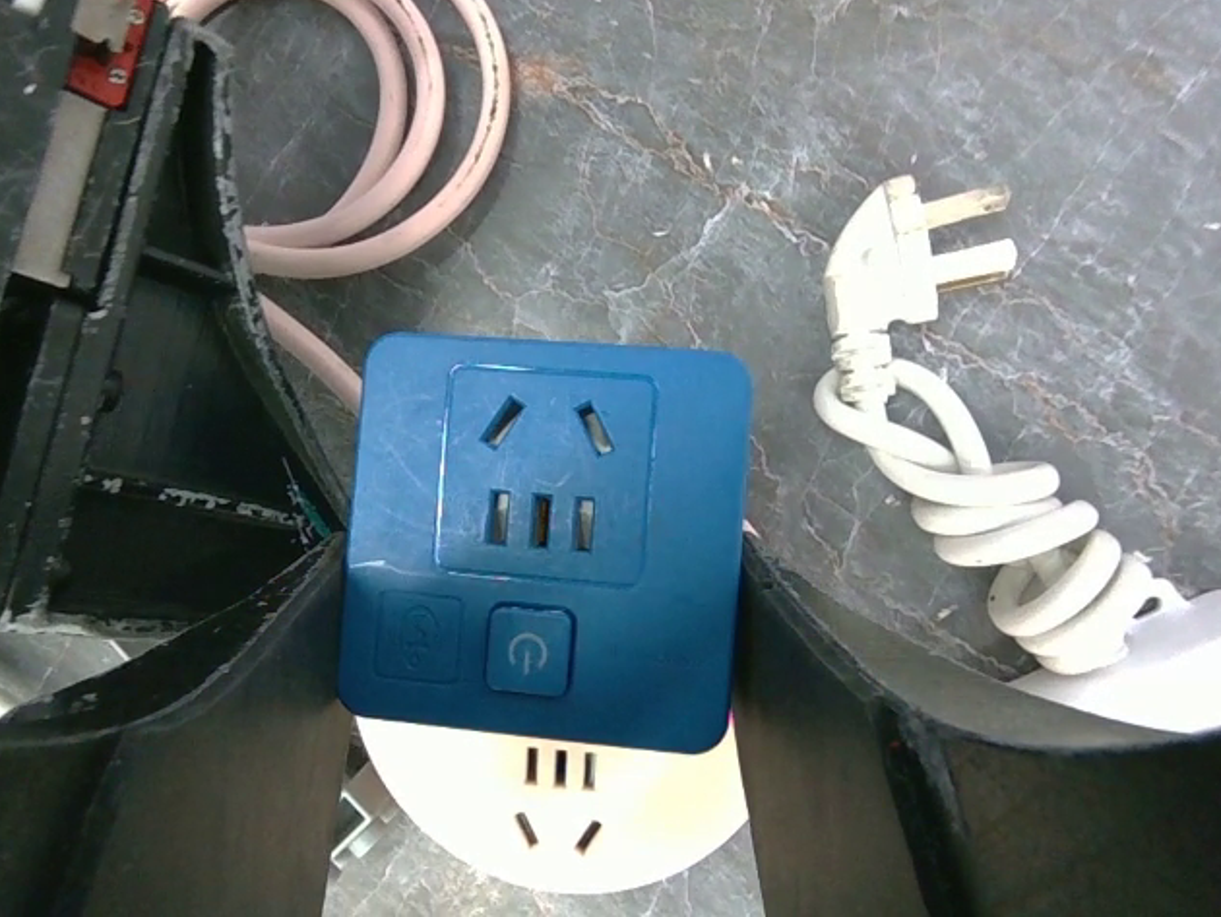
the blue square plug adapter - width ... 5.8 cm
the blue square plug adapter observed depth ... 12.5 cm
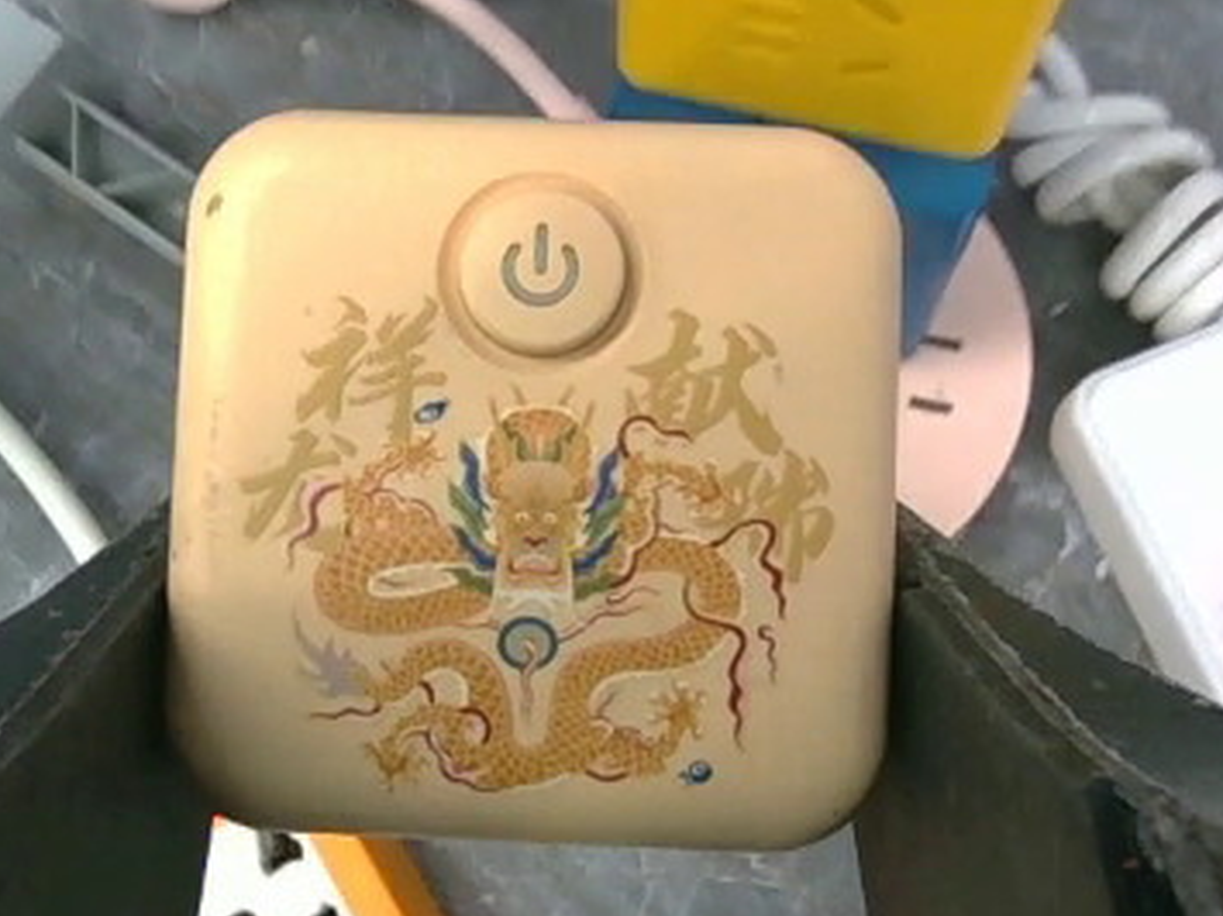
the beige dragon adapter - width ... 5.5 cm
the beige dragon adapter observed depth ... 11.3 cm
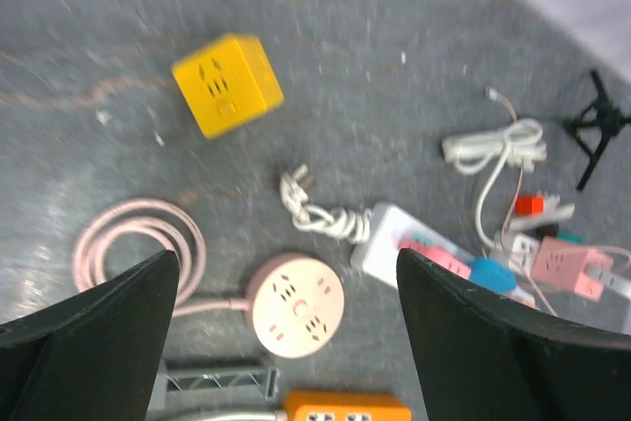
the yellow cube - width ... 7.5 cm
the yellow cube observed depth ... 28.6 cm
